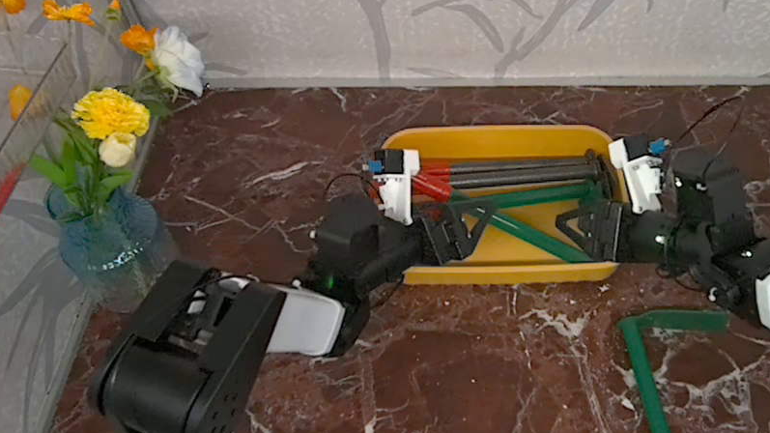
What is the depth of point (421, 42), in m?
1.210
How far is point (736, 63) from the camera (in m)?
1.261
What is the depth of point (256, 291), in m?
0.537
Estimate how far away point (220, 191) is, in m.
1.099
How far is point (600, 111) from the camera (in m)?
1.202
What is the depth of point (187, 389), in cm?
48.9
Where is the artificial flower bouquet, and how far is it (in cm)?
(113, 111), 77.2 cm
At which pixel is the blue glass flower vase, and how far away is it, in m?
(106, 241), 0.891 m
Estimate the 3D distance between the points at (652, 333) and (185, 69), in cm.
68.8
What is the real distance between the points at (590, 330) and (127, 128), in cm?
62.0
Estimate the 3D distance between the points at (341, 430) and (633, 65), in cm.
76.6
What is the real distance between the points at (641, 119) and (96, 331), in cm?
87.3
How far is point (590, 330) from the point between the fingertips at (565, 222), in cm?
17.8
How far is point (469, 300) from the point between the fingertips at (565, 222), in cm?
20.1
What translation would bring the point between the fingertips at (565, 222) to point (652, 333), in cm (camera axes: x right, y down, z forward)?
12.4, 15.4, 7.2
